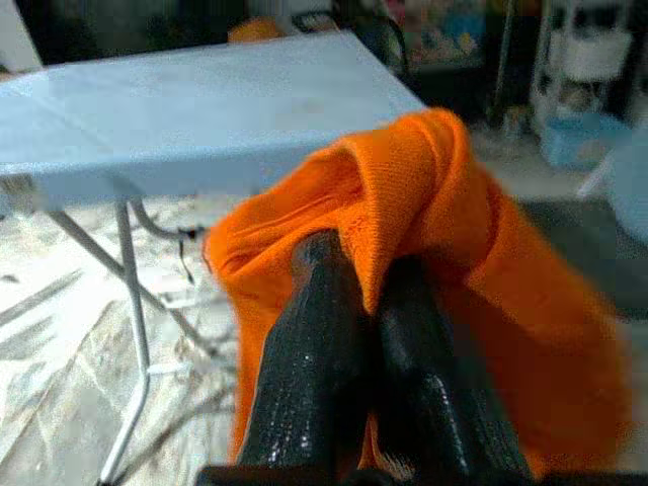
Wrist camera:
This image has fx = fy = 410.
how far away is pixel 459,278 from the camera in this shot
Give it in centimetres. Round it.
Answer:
9 cm
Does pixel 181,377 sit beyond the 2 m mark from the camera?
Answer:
nope
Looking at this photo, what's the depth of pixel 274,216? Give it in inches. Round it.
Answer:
4 in
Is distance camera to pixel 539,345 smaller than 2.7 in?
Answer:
nope
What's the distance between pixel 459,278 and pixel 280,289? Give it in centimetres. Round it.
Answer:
4 cm
